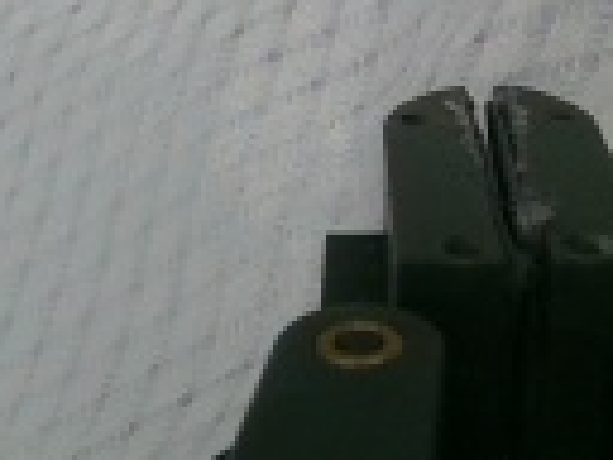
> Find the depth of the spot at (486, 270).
76 mm
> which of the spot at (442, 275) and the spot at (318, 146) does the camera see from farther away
The spot at (318, 146)
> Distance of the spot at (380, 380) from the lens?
67 mm
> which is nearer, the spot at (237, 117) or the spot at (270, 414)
The spot at (270, 414)
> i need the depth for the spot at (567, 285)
74 mm
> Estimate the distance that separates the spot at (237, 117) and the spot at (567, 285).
66 mm
